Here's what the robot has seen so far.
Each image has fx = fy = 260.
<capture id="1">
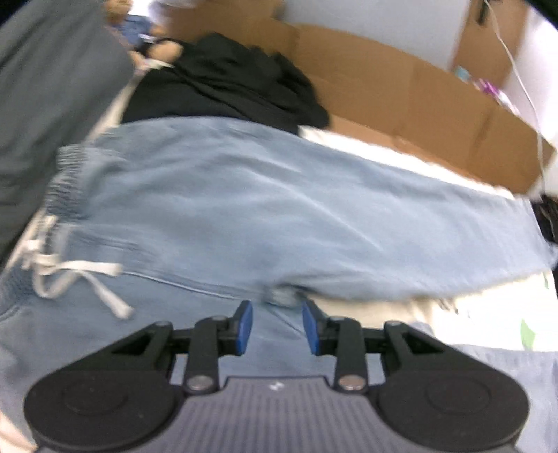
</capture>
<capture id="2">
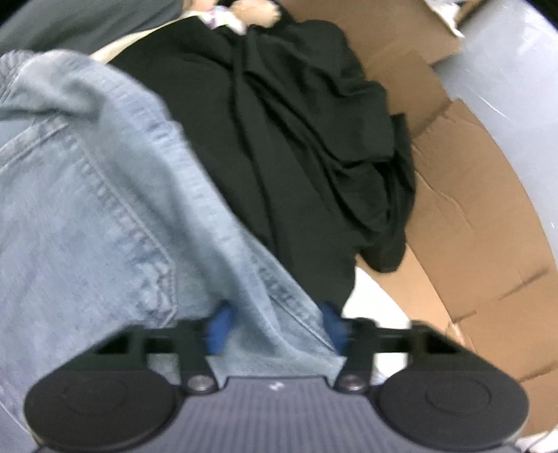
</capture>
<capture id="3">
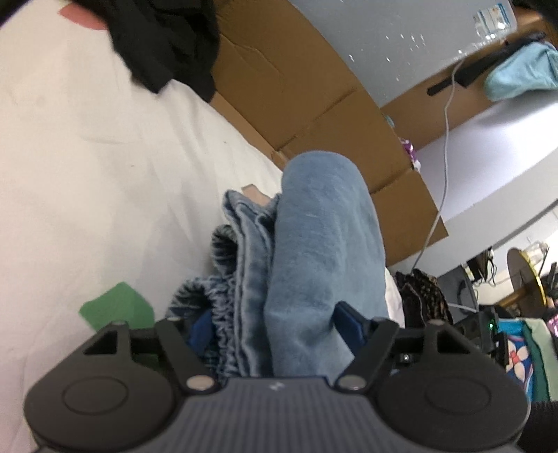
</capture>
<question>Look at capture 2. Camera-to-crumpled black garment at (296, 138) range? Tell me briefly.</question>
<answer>About 22 cm from the camera.</answer>
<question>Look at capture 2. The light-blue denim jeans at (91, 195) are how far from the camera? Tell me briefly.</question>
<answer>Estimated at 13 cm.</answer>
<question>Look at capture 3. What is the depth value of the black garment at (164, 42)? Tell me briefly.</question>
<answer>22 cm from the camera.</answer>
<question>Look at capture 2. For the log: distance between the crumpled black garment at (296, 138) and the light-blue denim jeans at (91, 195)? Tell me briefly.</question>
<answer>Looks like 17 cm.</answer>
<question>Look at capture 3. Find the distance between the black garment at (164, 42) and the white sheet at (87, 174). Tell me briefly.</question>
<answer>I get 23 cm.</answer>
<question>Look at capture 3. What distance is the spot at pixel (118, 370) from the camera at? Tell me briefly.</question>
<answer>Its depth is about 6 cm.</answer>
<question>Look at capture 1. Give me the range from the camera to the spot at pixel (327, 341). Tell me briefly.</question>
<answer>9 cm or so.</answer>
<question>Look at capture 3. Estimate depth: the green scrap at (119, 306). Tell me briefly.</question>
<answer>I'd estimate 10 cm.</answer>
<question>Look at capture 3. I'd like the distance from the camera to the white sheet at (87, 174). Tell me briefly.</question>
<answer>Depth: 11 cm.</answer>
